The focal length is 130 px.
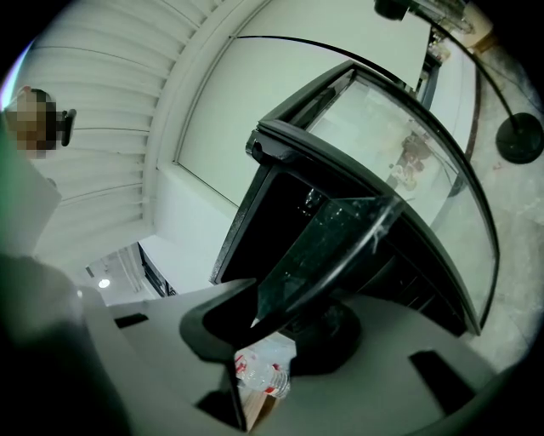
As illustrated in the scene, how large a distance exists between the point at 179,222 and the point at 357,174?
5.632 ft

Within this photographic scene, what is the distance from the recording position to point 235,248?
0.253 m

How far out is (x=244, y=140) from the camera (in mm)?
1018

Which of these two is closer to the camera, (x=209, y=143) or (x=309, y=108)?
(x=309, y=108)

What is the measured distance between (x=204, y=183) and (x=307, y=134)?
1420 millimetres

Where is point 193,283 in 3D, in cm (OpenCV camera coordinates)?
(-118.5, 105.7, 163.6)

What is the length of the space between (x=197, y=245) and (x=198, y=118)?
4.689 ft

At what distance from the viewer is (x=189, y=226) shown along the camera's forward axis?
1.289 m

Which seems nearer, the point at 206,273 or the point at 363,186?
the point at 363,186

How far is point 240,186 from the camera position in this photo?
3.751 ft

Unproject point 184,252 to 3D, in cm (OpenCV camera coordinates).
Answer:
(-114.2, 50.3, 147.4)

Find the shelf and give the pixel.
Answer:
[331,239]

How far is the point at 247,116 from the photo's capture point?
0.948 metres

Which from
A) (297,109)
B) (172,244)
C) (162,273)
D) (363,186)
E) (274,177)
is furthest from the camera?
(162,273)

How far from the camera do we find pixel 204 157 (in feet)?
3.954

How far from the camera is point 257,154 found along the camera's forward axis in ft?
0.574

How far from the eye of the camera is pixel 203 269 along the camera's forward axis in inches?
55.56

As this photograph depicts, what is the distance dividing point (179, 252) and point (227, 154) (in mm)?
1448
